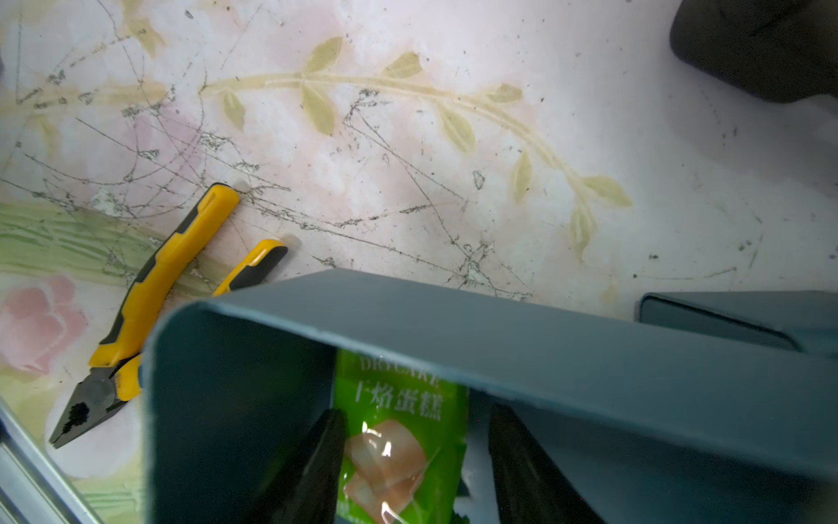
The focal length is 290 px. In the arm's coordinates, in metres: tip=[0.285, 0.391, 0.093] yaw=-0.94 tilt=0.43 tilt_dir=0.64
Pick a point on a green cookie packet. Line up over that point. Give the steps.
Green cookie packet: pixel (400, 444)
Spot straight below the gripper: (416, 425)
Gap right in the image ≈ -0.005 m
Gap up in the image ≈ -0.003 m
Image right, in the arm's axes = (cos(yaw), sin(yaw)) = (cos(-0.94), sin(-0.94)) = (0.590, -0.808)
Image up, in the arm's axes = (-sin(yaw), cos(yaw)) = (0.808, 0.590)
Move = gap right × image right + gap up × image up = -0.005 × (0.590, -0.808) + (-0.003) × (0.808, 0.590) = (-0.005, 0.002) m
Target = tip + move = (0.285, 0.391) + (-0.005, 0.002) = (0.280, 0.393) m
Length of the move = √((-0.005)² + 0.002²) = 0.005 m
Lined up to begin with (within 0.02 m)? 0.005 < 0.02, so yes
